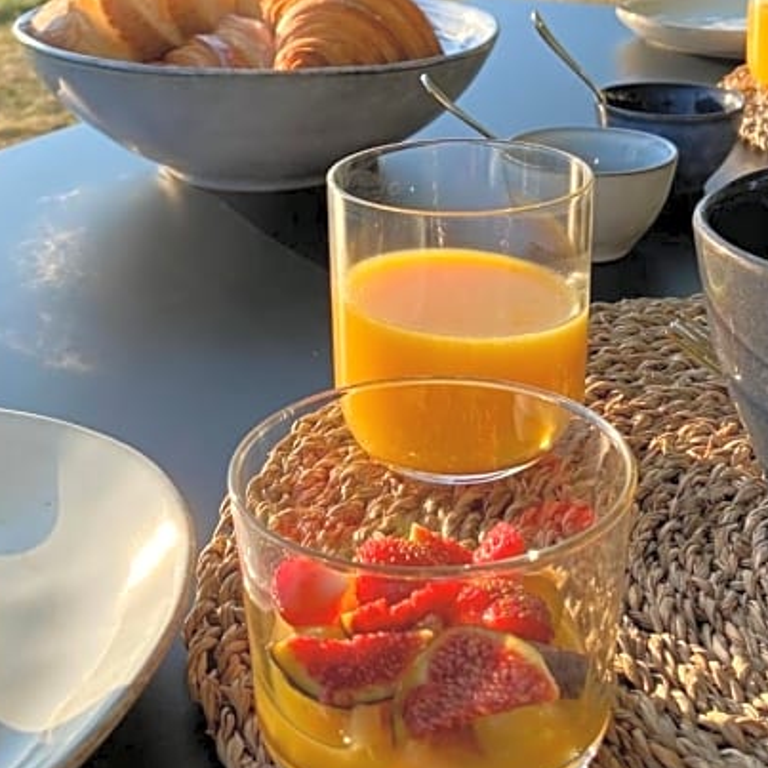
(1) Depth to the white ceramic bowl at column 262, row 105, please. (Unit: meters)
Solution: The camera is 0.850 m from the white ceramic bowl at column 262, row 105.
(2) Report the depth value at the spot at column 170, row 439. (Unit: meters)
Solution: The spot at column 170, row 439 sits about 0.661 m away.
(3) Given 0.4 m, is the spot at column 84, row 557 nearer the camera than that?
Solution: no
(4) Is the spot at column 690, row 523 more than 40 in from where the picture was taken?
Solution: no
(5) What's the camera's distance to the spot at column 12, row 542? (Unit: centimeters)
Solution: Its depth is about 58.3 cm.
